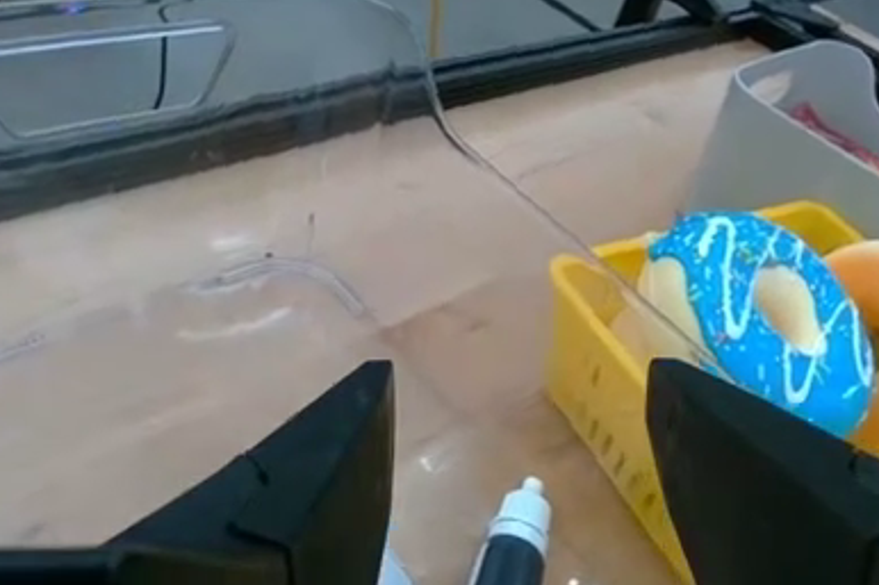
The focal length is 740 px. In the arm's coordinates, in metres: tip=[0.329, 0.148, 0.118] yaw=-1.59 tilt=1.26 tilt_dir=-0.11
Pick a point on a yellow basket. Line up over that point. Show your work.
Yellow basket: at (597, 374)
Where the gripper would land: below the image
Gap right in the image ≈ 0.059 m
Gap up in the image ≈ 0.085 m
Image right, in the arm's axes = (cos(yaw), sin(yaw)) = (cos(-1.59), sin(-1.59)) = (-0.019, -1.000)
Image up, in the arm's axes = (-sin(yaw), cos(yaw)) = (1.000, -0.019)
Move = gap right × image right + gap up × image up = 0.059 × (-0.019, -1.000) + 0.085 × (1.000, -0.019) = (0.084, -0.061) m
New position = tip + move = (0.329, 0.148) + (0.084, -0.061) = (0.413, 0.087) m
Distance to move = √(0.084² + (-0.061)²) = 0.104 m
Lined up before moving (within 0.02 m)? 0.104 ≥ 0.02, so no
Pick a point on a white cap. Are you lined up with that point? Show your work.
White cap: at (522, 520)
Where the gripper would land: below the image
Gap right in the image ≈ 0.042 m
Gap up in the image ≈ 0.048 m
Image right, in the arm's axes = (cos(yaw), sin(yaw)) = (cos(-1.59), sin(-1.59)) = (-0.019, -1.000)
Image up, in the arm's axes = (-sin(yaw), cos(yaw)) = (1.000, -0.019)
Move = gap right × image right + gap up × image up = 0.042 × (-0.019, -1.000) + 0.048 × (1.000, -0.019) = (0.047, -0.043) m
New position = tip + move = (0.329, 0.148) + (0.047, -0.043) = (0.376, 0.105) m
Distance to move = √(0.047² + (-0.043)²) = 0.064 m
Lined up (within 0.02 m)? 0.064 ≥ 0.02, so no
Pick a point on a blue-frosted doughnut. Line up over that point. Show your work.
Blue-frosted doughnut: at (725, 246)
Where the gripper would land: below the image
Gap right in the image ≈ 0.088 m
Gap up in the image ≈ 0.108 m
Image right, in the arm's axes = (cos(yaw), sin(yaw)) = (cos(-1.59), sin(-1.59)) = (-0.019, -1.000)
Image up, in the arm's axes = (-sin(yaw), cos(yaw)) = (1.000, -0.019)
Move = gap right × image right + gap up × image up = 0.088 × (-0.019, -1.000) + 0.108 × (1.000, -0.019) = (0.106, -0.090) m
New position = tip + move = (0.329, 0.148) + (0.106, -0.090) = (0.435, 0.058) m
Distance to move = √(0.106² + (-0.090)²) = 0.139 m
Lined up before moving (within 0.02 m)? 0.139 ≥ 0.02, so no
